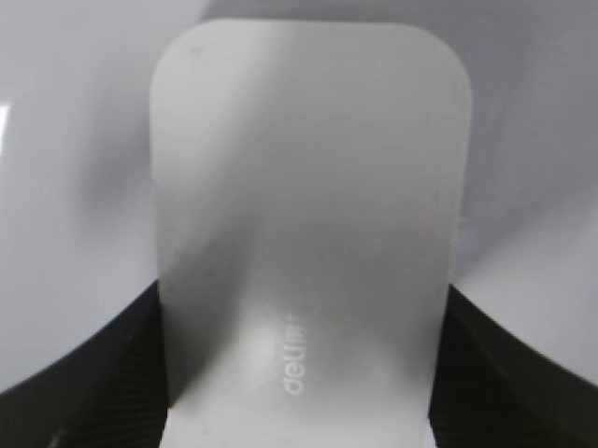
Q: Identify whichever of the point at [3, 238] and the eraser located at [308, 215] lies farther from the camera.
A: My answer is the point at [3, 238].
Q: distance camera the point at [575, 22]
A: Its depth is about 4.1 inches.
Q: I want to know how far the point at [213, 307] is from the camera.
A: 3.8 inches from the camera.
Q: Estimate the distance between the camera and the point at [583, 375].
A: 5.6 inches.
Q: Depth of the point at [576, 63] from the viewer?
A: It's about 4.2 inches away.
